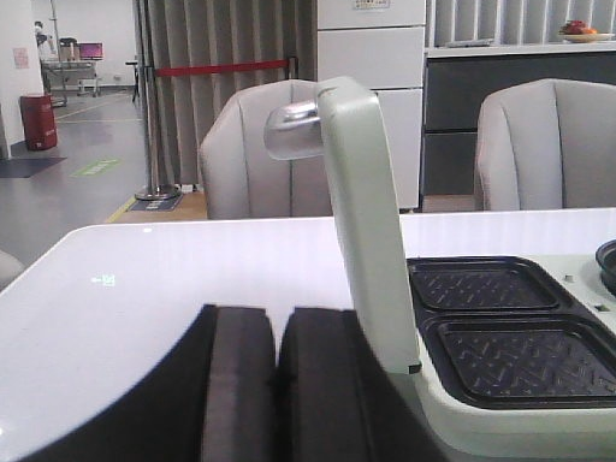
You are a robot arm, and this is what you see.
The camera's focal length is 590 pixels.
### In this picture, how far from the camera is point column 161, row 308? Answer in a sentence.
Looking through the camera, point column 161, row 308 is about 63.9 centimetres away.

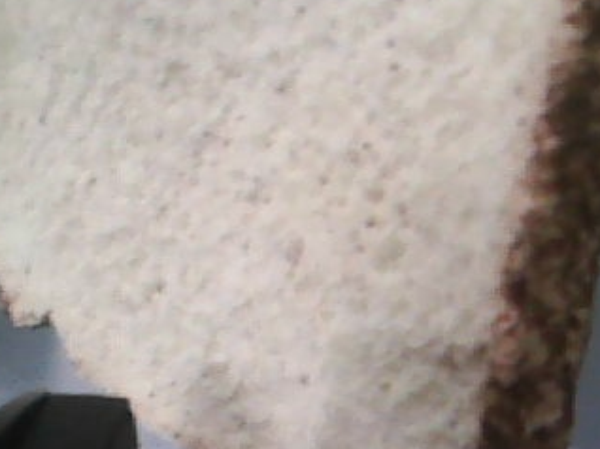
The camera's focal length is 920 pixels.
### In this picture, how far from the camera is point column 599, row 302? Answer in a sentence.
Looking through the camera, point column 599, row 302 is about 14.0 centimetres away.

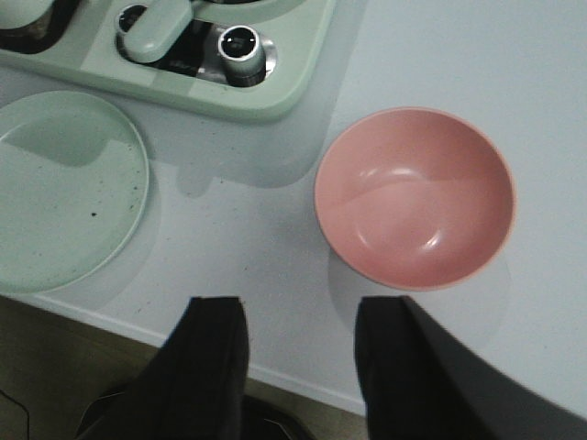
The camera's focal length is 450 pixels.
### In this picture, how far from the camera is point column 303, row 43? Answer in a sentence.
Looking through the camera, point column 303, row 43 is about 35.4 centimetres away.

